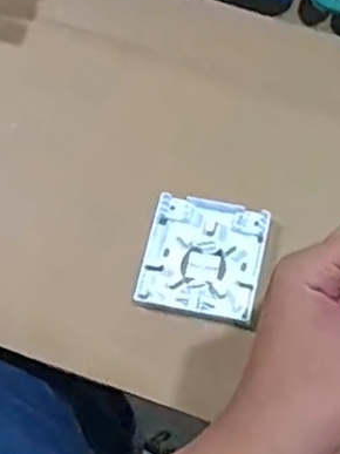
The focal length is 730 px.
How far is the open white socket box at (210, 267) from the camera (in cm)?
56.1
